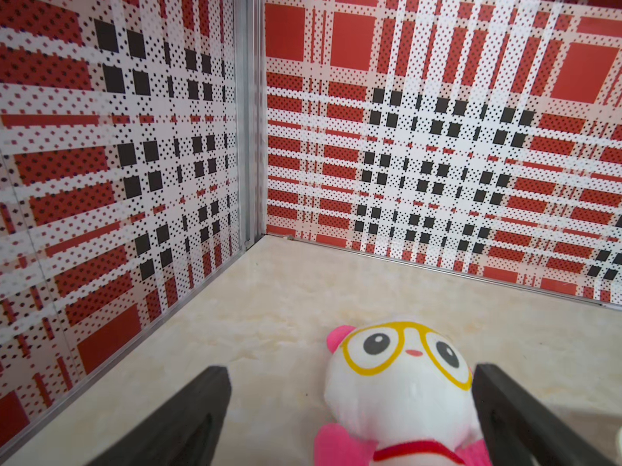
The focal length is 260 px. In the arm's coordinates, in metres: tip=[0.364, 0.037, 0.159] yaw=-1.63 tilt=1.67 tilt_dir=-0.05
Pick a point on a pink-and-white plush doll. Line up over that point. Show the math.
Pink-and-white plush doll: pixel (396, 383)
Going straight down, the gripper lands: below the picture
Gap right in the picture ≈ 0.041 m
Gap up in the picture ≈ 0.059 m
Picture right, in the arm's axes = (cos(yaw), sin(yaw)) = (cos(-1.63), sin(-1.63)) = (-0.059, -0.998)
Picture up, in the arm's axes = (-sin(yaw), cos(yaw)) = (0.998, -0.059)
Move = gap right * picture right + gap up * picture up = 0.041 * (-0.059, -0.998) + 0.059 * (0.998, -0.059) = (0.056, -0.044) m
Target = tip + move = (0.364, 0.037) + (0.056, -0.044) = (0.420, -0.007) m
Distance to move = sqrt(0.056^2 + (-0.044)^2) = 0.071 m
Lined up already (within 0.02 m)? 0.071 >= 0.02, so no
